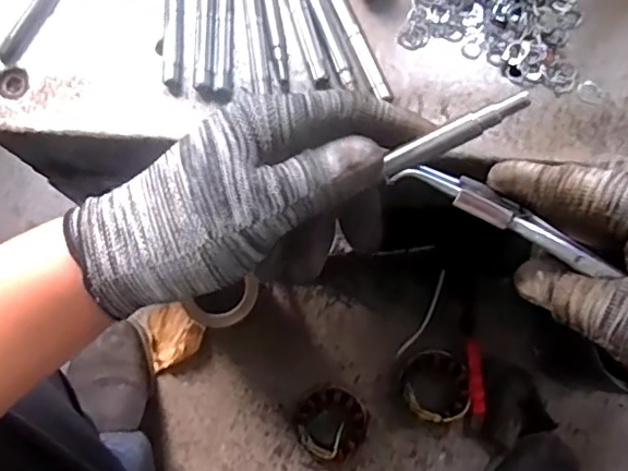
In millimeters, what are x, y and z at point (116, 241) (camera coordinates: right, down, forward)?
(-85, 3, 268)

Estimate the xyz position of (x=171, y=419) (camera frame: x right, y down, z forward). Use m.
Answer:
(-0.178, 0.230, 0.787)

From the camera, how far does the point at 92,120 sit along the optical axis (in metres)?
0.402

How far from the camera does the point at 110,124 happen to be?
401 millimetres

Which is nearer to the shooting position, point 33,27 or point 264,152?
point 264,152

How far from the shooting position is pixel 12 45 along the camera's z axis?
1.320 feet

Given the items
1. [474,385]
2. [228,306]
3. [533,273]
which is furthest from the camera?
[474,385]

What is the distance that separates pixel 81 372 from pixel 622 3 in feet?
2.158

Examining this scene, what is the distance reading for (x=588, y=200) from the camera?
10.45 inches

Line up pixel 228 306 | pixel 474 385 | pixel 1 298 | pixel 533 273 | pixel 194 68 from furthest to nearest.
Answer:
pixel 474 385 → pixel 228 306 → pixel 194 68 → pixel 533 273 → pixel 1 298

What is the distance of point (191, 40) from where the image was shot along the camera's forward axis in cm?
40.4

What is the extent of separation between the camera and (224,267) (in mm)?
270

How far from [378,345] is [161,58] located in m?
0.517

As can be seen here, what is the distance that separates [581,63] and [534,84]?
0.038 metres

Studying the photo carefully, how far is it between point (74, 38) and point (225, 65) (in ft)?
0.337

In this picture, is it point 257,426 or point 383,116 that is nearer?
point 383,116

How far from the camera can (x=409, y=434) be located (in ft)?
2.606

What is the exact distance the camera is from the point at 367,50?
40.4cm

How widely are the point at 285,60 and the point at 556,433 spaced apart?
619 millimetres

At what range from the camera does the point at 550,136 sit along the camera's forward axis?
1.328ft

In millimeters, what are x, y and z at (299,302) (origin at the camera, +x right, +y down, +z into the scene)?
(-19, 86, 816)

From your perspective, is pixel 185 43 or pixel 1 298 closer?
pixel 1 298

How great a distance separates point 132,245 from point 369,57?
0.213 metres
